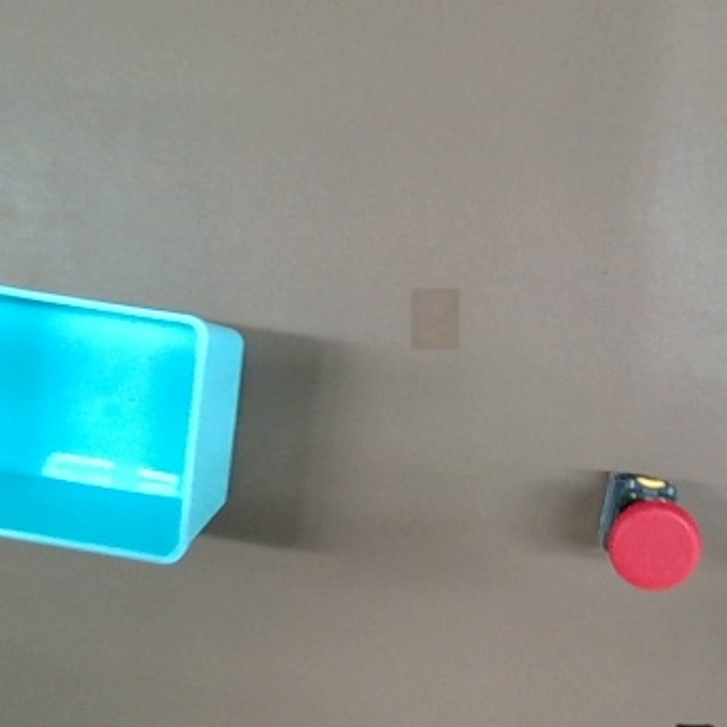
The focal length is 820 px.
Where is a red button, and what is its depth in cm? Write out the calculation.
Location: (654, 539)
Opposite edges: (609, 545), (700, 545)
Size in pixels = 700 - 609 = 91 px
True size: about 3.8 cm
Depth = focal length * true size / size in pixels = 820 * 3.8 / 91 = 34.2 cm
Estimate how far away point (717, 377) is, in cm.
40.7
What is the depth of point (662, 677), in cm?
43.2
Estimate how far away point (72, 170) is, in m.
0.40
